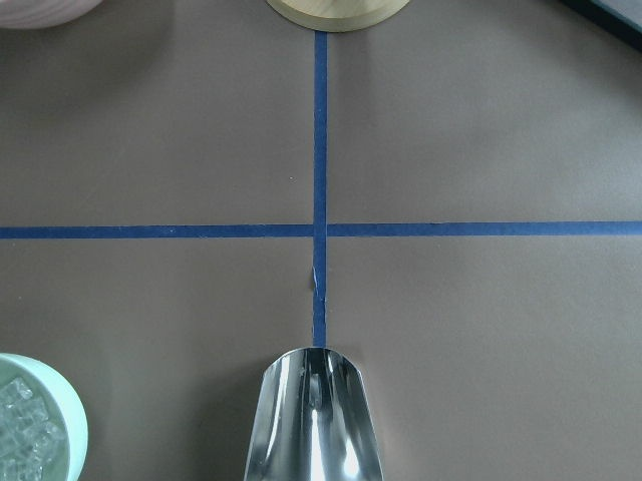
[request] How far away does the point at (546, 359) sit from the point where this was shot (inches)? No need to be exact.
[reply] The camera is 14 inches from the point at (546, 359).
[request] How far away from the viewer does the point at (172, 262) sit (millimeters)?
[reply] About 371 millimeters from the camera.
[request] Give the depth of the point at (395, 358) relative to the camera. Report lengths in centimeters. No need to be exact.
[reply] I'd say 35 centimeters.
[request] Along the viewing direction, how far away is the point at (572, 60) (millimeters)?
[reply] Somewhere near 353 millimeters.
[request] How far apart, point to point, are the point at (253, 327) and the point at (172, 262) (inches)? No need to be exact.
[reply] roughly 3 inches
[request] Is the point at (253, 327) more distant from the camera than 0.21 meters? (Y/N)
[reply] Y
